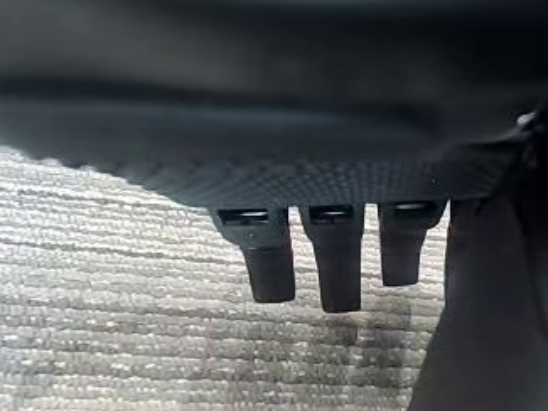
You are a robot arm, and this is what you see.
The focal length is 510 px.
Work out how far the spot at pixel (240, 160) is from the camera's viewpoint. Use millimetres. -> around 75 millimeters
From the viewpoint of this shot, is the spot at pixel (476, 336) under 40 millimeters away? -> no
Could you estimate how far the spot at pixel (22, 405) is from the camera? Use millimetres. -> around 169 millimeters
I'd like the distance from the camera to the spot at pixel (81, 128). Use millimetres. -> around 66 millimeters
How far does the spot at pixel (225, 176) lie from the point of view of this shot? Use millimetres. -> around 86 millimeters
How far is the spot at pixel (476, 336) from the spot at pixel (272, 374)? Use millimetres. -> around 118 millimeters
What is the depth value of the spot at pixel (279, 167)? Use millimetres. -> around 79 millimeters
